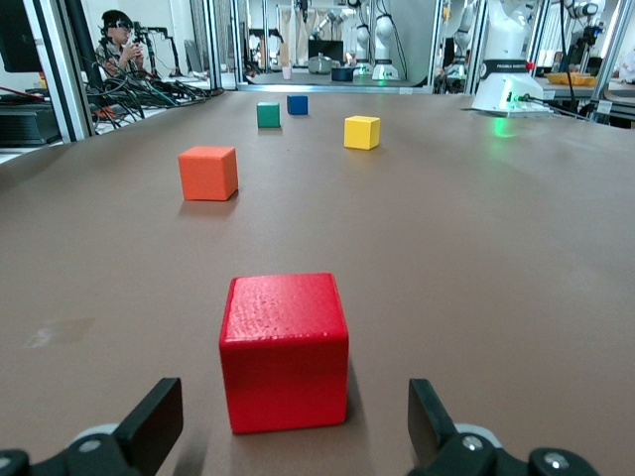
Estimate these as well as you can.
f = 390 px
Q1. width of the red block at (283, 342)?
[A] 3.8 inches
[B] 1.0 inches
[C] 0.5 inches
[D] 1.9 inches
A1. [D]

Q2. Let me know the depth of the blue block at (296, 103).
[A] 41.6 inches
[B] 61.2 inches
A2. [A]

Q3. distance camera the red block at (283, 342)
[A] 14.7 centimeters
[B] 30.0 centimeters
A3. [A]

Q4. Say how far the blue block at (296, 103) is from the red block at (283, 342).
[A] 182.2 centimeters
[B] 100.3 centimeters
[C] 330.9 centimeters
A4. [B]

